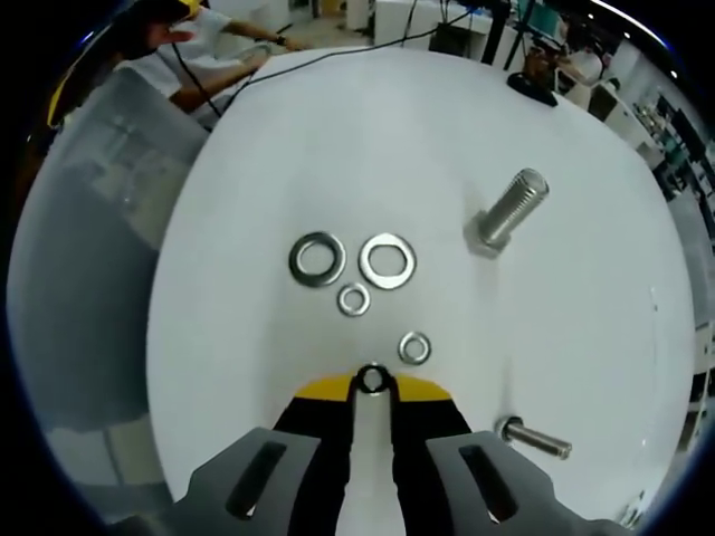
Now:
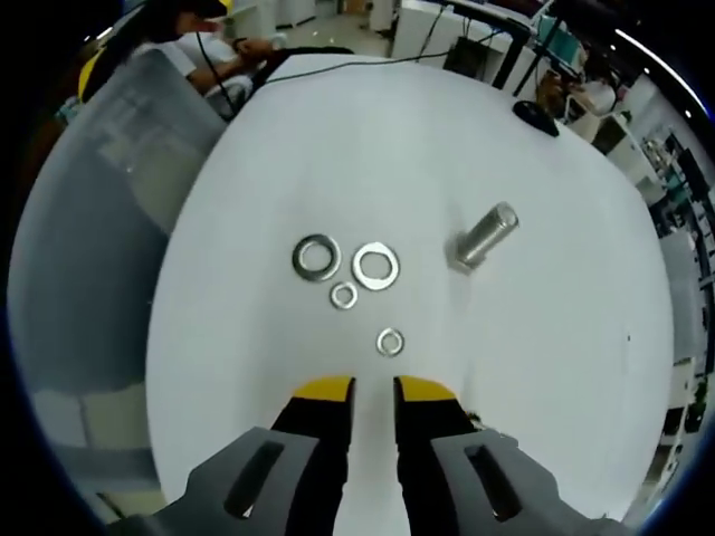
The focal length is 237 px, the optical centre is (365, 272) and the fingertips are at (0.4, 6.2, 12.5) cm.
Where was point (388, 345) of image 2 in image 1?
[412, 352]
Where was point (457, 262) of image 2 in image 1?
[480, 246]
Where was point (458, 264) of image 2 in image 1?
[481, 247]
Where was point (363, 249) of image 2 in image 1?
[370, 243]
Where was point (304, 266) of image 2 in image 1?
[303, 270]
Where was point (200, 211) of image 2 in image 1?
[188, 221]
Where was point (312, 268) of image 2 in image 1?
[313, 271]
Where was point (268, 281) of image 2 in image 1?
[267, 290]
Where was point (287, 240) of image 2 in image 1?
[283, 243]
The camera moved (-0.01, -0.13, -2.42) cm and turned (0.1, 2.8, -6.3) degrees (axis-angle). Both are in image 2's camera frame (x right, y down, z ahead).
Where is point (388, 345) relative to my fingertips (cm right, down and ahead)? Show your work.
Match in image 1: (412, 352)
Lens distortion: too large to triangulate
Estimated depth ≈ 15.2 cm
Right of the camera = (x - centre x) * depth / focal length = (388 - 365) * 15.2 / 237 = 1.5 cm
Down from the camera = (y - centre y) * depth / focal length = (345 - 272) * 15.2 / 237 = 4.7 cm
Offset = (right, down, depth) - fingertips = (1.5, 4.7, 15.2) - (0.4, 6.2, 12.5) = (1.1, -1.5, 2.7) cm
Between the fingers? no
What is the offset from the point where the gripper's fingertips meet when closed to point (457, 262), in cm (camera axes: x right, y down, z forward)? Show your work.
Match in image 1: (480, 246)
Lens distortion: too large to triangulate
Estimated depth ≈ 17.2 cm
Right of the camera ≈ 7.1 cm
Down from the camera ≈ -0.8 cm
Offset = (right, down, depth) - fingertips = (7.1, -0.8, 17.2) - (0.4, 6.2, 12.5) = (6.7, -7.0, 4.7) cm
Between the fingers? no
